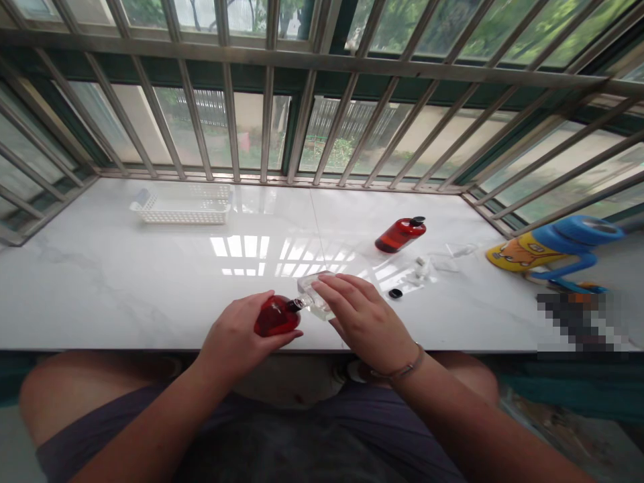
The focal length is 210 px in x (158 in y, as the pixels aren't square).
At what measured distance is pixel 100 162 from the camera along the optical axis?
0.57 m

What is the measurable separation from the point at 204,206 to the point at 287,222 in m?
0.31

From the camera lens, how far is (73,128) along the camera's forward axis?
45.9 cm

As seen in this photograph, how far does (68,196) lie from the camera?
0.47 metres

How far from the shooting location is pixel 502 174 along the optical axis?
0.93 meters

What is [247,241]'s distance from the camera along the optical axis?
1.12m

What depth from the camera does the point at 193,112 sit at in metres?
0.47

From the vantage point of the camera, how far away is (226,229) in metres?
0.57

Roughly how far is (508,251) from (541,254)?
56 mm

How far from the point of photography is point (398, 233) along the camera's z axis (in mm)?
605

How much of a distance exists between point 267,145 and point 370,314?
2.112 ft

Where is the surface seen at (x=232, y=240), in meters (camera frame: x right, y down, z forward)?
(-0.504, -0.011, 1.088)

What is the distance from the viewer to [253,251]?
1.24 metres

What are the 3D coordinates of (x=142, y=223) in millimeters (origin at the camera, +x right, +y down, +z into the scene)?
(-516, -67, 497)

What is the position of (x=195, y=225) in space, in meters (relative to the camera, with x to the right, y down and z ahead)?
(-0.374, -0.063, 0.545)
